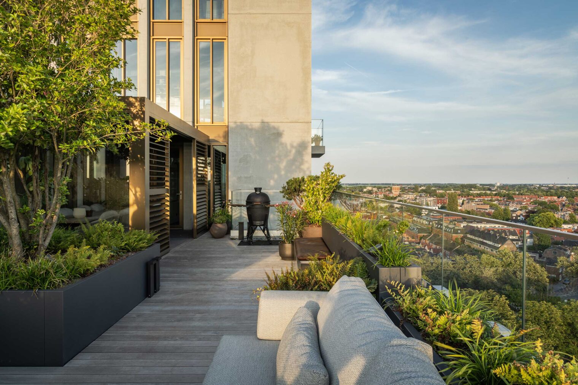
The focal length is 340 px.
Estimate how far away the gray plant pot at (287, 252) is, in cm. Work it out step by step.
Edges: (285, 242), (285, 260)
True size ≈ 33.7 cm
Size in the image = 260 - 242 = 18 px
Distance = focal length × true size / size in the image = 340 × 33.7 / 18 = 636.6 cm
